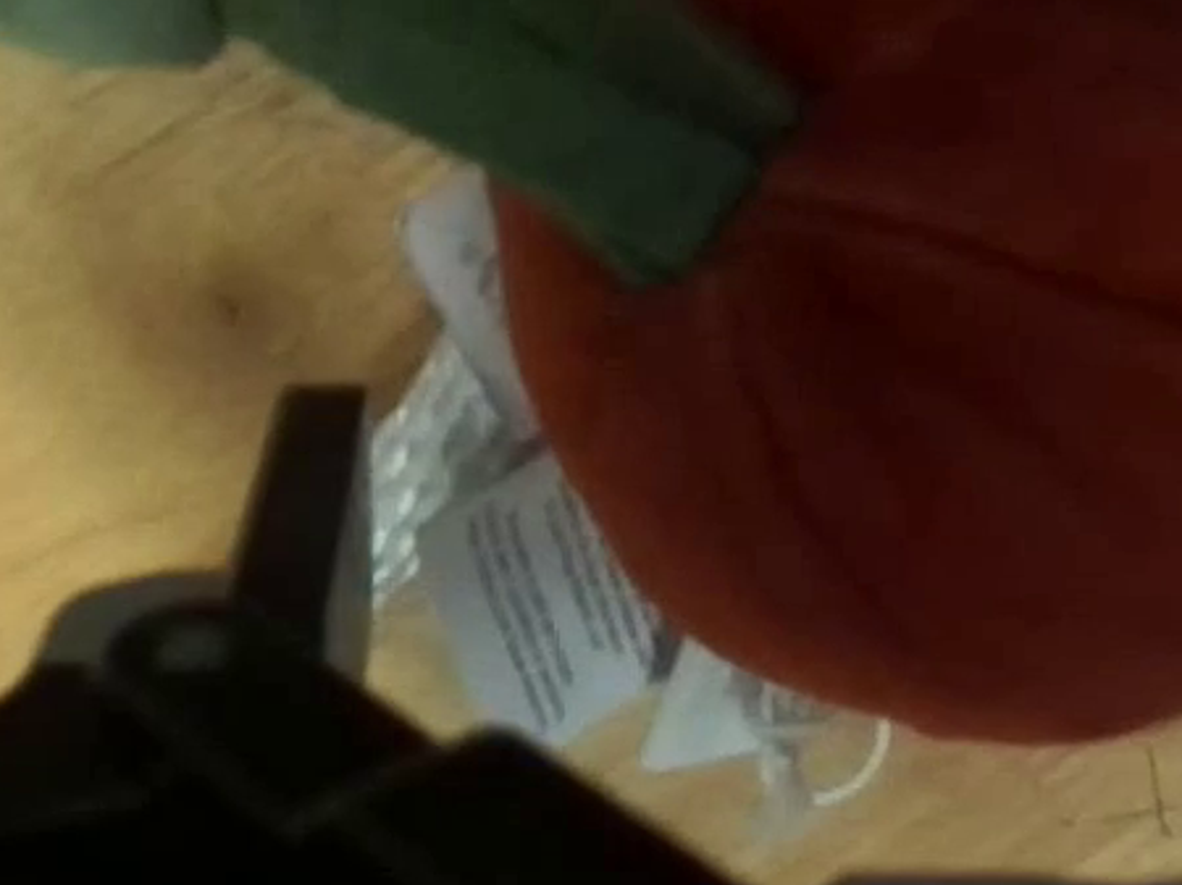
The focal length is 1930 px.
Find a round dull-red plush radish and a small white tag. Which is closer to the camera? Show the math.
Round dull-red plush radish: pixel (1038, 405), depth ≈ 13.3 cm
Small white tag: pixel (550, 628), depth ≈ 19.5 cm
Comparison: 13.3 < 19.5
Answer: round dull-red plush radish
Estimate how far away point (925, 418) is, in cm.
13.5
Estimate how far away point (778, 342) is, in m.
0.138
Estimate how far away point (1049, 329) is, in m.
0.132
